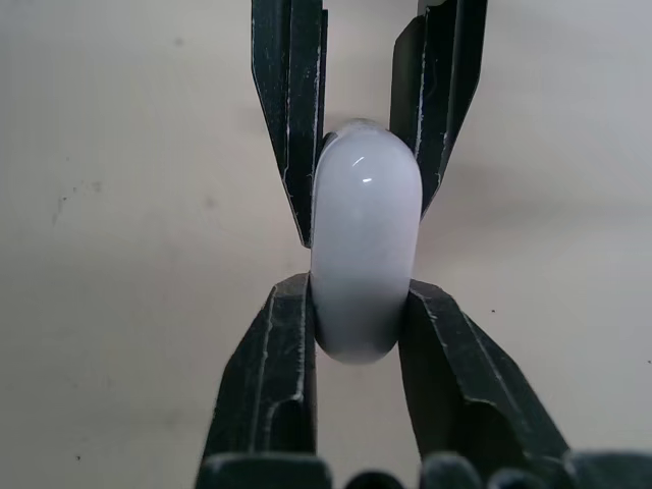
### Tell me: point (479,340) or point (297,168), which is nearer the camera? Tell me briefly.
Of point (479,340) and point (297,168), nearest the camera position is point (479,340).

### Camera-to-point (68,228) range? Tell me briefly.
Looking through the camera, point (68,228) is about 5.8 in away.

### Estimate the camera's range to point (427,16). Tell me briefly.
From the viewpoint of this photo, point (427,16) is 3.7 in away.

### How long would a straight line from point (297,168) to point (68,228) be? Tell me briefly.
The distance of point (297,168) from point (68,228) is about 4.2 in.

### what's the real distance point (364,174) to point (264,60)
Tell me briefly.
Measured in 3D, the distance from point (364,174) to point (264,60) is 1.5 in.

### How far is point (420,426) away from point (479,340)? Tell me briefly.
The distance from point (420,426) to point (479,340) is 0.8 in.

